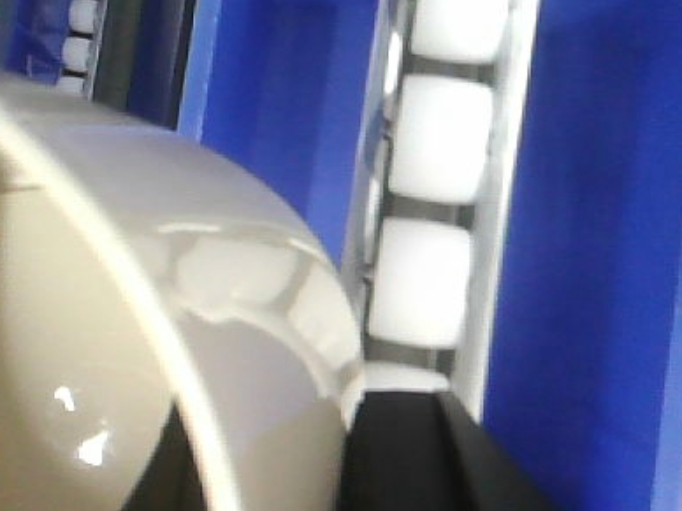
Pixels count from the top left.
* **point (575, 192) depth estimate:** 692 millimetres
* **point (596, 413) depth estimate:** 644 millimetres
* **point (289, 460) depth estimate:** 91 millimetres
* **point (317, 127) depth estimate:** 713 millimetres
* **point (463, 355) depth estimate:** 213 millimetres
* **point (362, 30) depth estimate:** 708 millimetres
